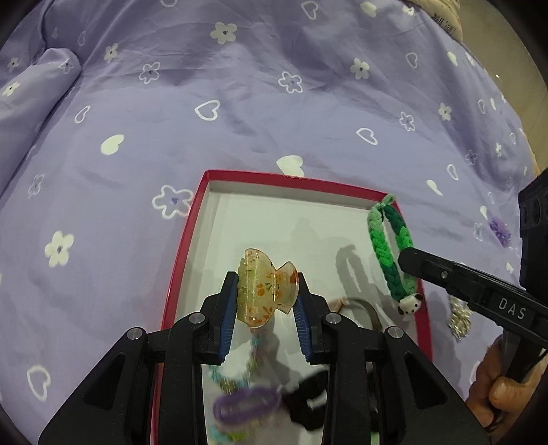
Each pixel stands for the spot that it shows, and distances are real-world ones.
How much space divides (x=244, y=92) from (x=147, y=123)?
5.75 inches

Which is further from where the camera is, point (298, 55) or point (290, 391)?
point (298, 55)

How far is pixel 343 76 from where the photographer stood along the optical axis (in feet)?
0.92

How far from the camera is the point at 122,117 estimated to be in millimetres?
235

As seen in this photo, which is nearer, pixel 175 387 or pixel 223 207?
pixel 175 387

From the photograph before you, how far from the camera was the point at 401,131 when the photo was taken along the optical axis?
0.31 meters

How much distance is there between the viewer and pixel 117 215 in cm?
17.5

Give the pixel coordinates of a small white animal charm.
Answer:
[411,303]

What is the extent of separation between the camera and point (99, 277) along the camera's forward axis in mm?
141

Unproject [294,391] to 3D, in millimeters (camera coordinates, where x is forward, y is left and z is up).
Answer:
(121, -23, -124)

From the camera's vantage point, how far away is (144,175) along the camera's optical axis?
0.20 metres

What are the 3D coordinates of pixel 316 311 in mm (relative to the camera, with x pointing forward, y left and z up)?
(85, -23, -38)

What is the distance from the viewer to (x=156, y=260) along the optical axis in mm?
162

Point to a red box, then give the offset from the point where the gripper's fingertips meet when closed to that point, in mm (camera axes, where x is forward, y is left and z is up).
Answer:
[185, 246], offset (28, 62, 18)

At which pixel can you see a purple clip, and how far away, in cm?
[247, 406], 11.2 cm

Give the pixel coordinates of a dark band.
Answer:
(370, 308)

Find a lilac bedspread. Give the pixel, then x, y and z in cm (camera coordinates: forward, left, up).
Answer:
(240, 103), at (26.1, 3.4, 17.2)

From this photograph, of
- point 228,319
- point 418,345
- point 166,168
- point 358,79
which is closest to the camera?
point 228,319

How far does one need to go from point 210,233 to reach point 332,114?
0.840 ft

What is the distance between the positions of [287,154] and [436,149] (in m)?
0.35

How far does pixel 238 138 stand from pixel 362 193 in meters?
0.17

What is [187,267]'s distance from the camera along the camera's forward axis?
160mm
